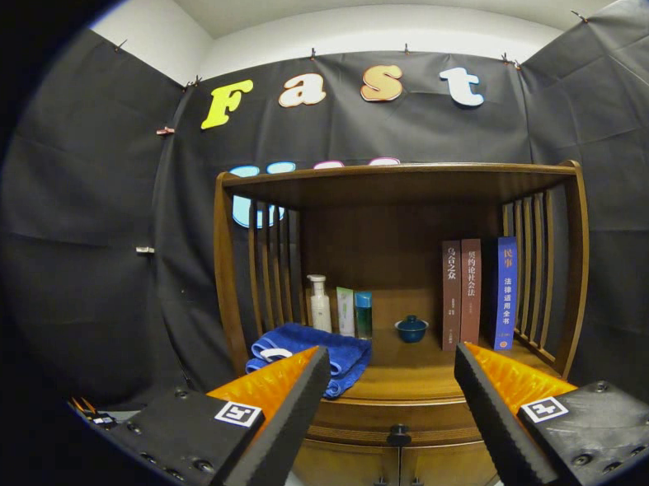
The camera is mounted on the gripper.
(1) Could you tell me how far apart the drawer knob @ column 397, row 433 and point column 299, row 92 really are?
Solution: about 144.0 centimetres
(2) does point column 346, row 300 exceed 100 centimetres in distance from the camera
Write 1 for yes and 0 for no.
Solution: 0
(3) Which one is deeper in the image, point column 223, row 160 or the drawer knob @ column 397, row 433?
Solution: point column 223, row 160
